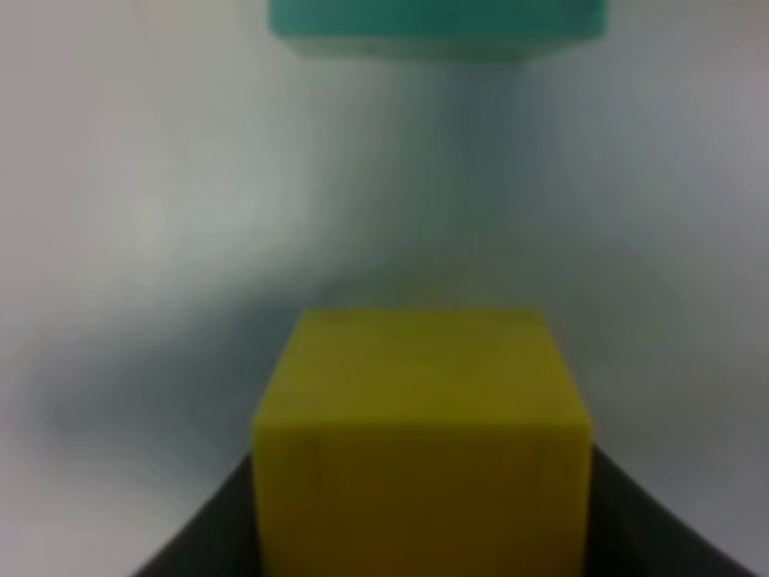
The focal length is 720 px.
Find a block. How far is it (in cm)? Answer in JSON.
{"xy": [421, 435], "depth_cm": 8.6}
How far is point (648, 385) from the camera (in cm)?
13.0
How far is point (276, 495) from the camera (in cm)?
8.9
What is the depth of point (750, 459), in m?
0.133
